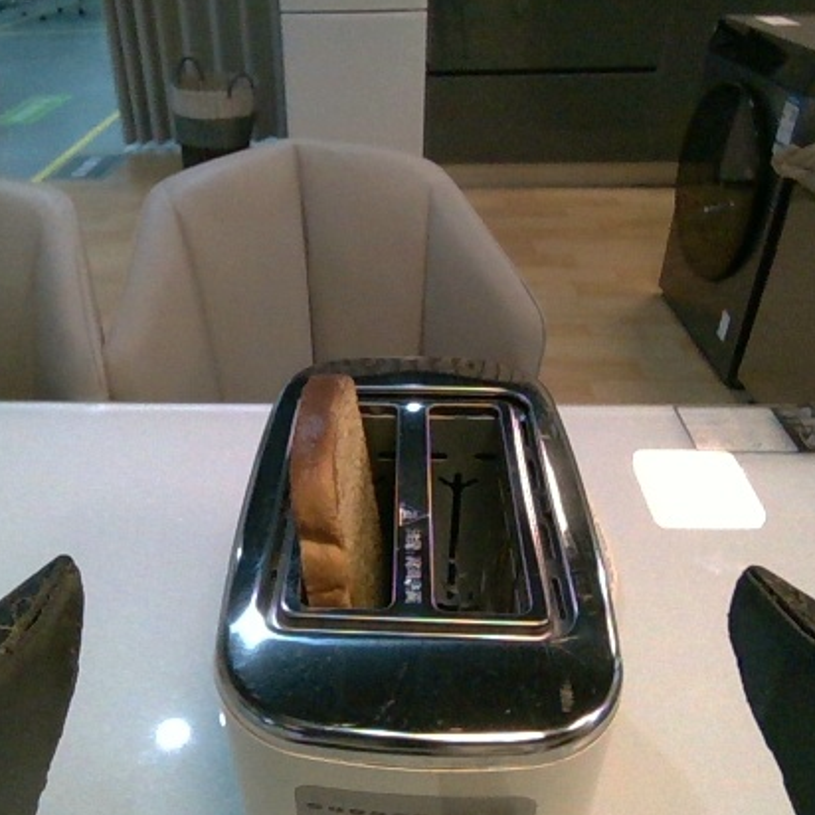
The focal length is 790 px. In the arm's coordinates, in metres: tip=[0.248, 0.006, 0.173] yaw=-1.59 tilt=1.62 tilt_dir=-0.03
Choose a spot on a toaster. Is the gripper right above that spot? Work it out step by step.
Toaster: pixel (416, 582)
Going straight down, the gripper lands: below the image
Offset right in the image ≈ 0.019 m
Offset up in the image ≈ 0.169 m
Image right, in the arm's axes = (cos(yaw), sin(yaw)) = (cos(-1.59), sin(-1.59)) = (-0.019, -1.000)
Image up, in the arm's axes = (-sin(yaw), cos(yaw)) = (1.000, -0.019)
Move = offset right × image right + offset up × image up = 0.019 × (-0.019, -1.000) + 0.169 × (1.000, -0.019) = (0.169, -0.022) m
Target = tip + move = (0.248, 0.006) + (0.169, -0.022) = (0.417, -0.016) m
Distance to move = √(0.169² + (-0.022)²) = 0.170 m
Lined up (within 0.02 m)? 0.170 ≥ 0.02, so no
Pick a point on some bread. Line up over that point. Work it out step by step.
Bread: pixel (335, 495)
Going straight down, the gripper lands: below the image
Offset right in the image ≈ -0.013 m
Offset up in the image ≈ 0.183 m
Image right, in the arm's axes = (cos(yaw), sin(yaw)) = (cos(-1.59), sin(-1.59)) = (-0.019, -1.000)
Image up, in the arm's axes = (-sin(yaw), cos(yaw)) = (1.000, -0.019)
Move = offset right × image right + offset up × image up = -0.013 × (-0.019, -1.000) + 0.183 × (1.000, -0.019) = (0.183, 0.010) m
Target = tip + move = (0.248, 0.006) + (0.183, 0.010) = (0.431, 0.016) m
Distance to move = √(0.183² + 0.010²) = 0.183 m
Already lined up (within 0.02 m)? 0.183 ≥ 0.02, so no
